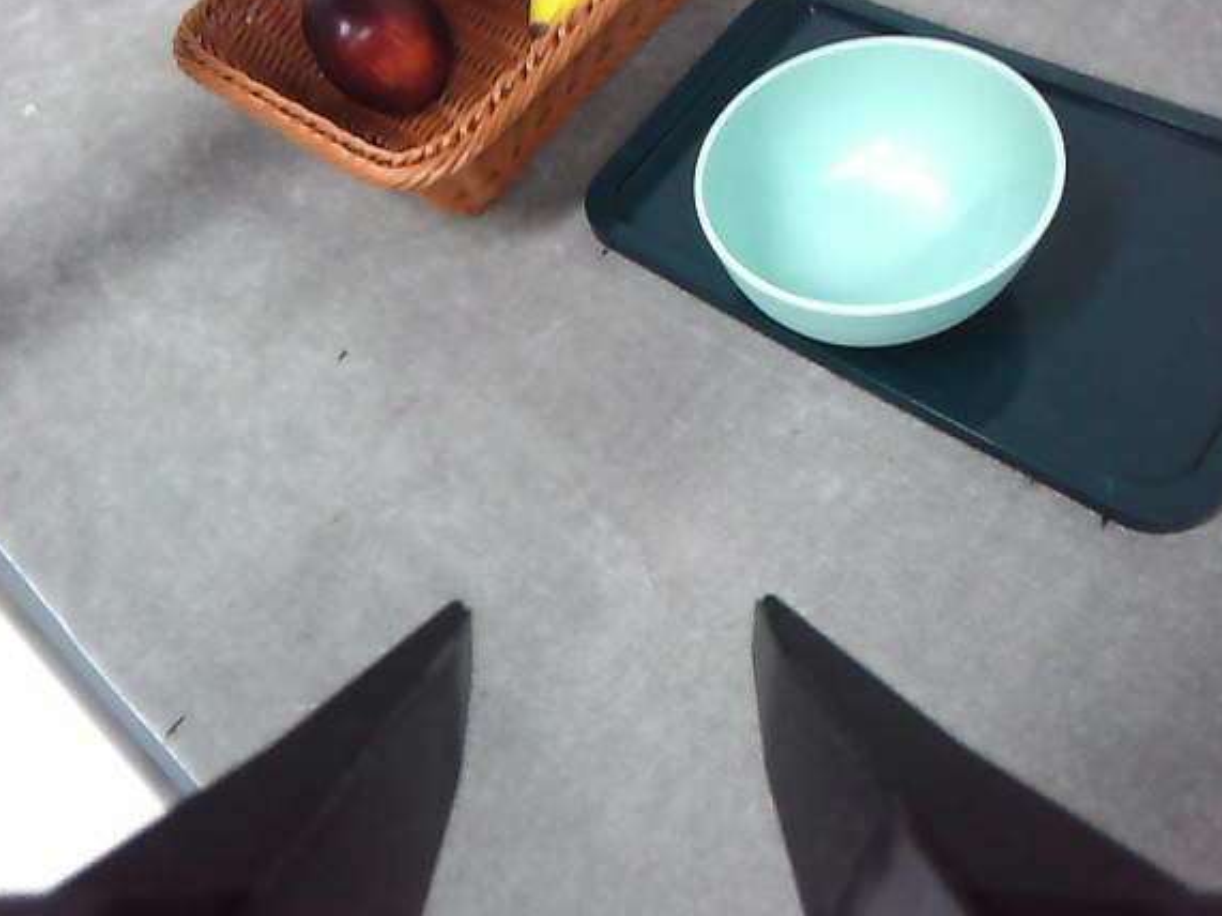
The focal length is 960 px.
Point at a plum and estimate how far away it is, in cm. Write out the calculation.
Pixel: (379, 33)
Edge pixels: (323, 74), (431, 2)
Size in pixels = sqrt((431 - 323)**2 + (74 - 2)**2) = 130 px
True size ~ 6.0 cm
Depth = focal length * true size / size in pixels = 960 * 6.0 / 130 = 44.3 cm
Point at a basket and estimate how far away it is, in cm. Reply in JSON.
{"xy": [444, 155], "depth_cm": 37.1}
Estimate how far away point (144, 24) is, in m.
0.57
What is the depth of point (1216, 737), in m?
0.28
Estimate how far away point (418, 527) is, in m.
0.36
